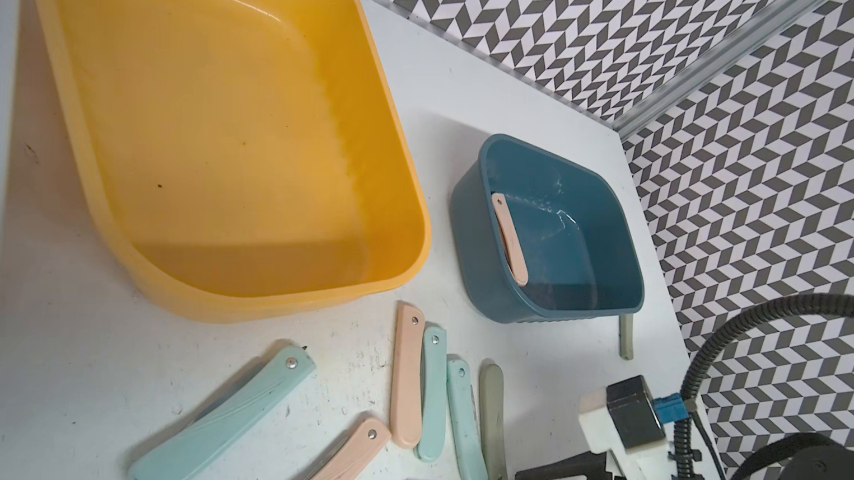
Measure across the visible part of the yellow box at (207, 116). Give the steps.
Real span ≈ 18.0 cm
Edges: (74, 151), (382, 71)
Span in the image = √((382 − 74)² + (151 − 71)²) = 318 px
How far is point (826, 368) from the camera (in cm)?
57.9
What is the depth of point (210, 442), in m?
0.199
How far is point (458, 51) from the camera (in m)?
0.451
